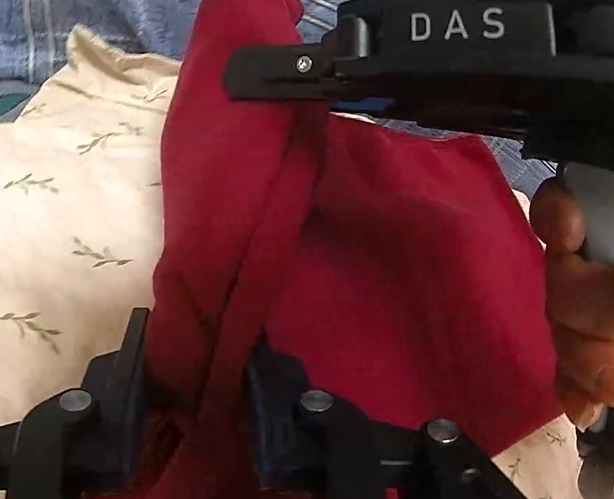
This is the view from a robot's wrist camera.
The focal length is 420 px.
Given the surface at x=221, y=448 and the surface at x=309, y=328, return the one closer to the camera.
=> the surface at x=221, y=448
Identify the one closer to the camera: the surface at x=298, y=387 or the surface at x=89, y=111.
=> the surface at x=298, y=387
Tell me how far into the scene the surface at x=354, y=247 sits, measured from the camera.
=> 206mm
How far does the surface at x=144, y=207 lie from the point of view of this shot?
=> 188mm
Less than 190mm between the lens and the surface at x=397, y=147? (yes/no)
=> no
